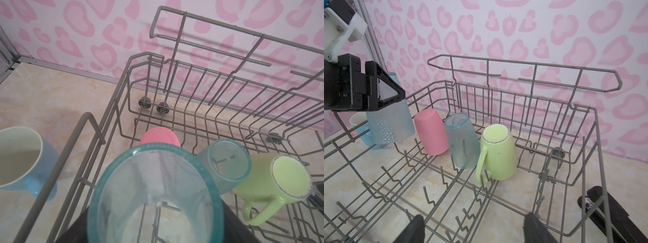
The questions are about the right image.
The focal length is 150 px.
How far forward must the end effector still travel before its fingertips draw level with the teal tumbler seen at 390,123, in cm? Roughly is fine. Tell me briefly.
20cm along the approach axis.
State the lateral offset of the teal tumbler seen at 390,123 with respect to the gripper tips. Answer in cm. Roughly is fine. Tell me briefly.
It's 15cm to the left.
